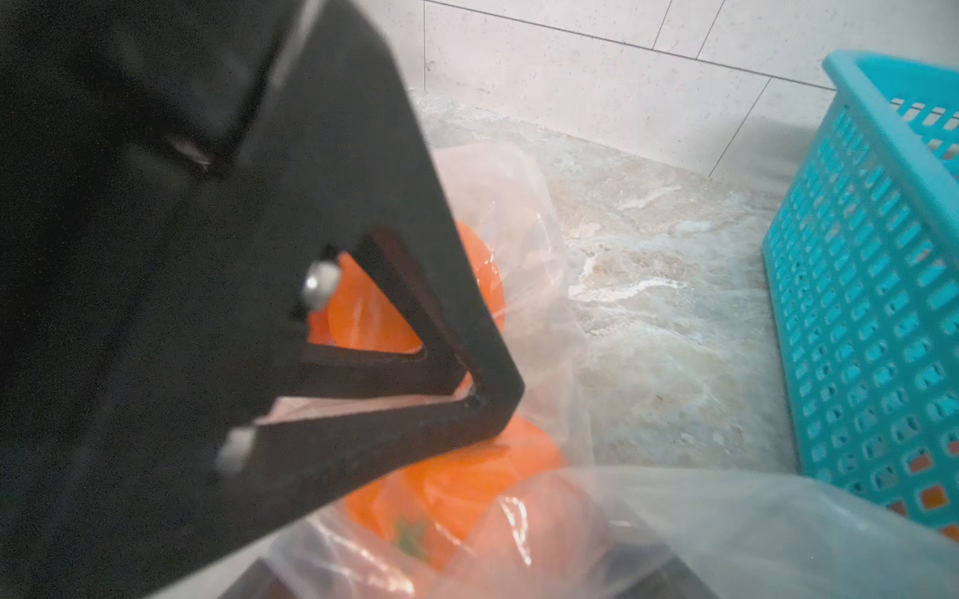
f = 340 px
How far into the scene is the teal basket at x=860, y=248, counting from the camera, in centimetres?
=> Approximately 15.9 cm.
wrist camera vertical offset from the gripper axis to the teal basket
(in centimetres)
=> 4.1 cm up.
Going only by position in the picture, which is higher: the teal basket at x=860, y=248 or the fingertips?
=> The teal basket at x=860, y=248.
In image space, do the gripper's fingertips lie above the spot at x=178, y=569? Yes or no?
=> Yes.
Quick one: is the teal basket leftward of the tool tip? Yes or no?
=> No.
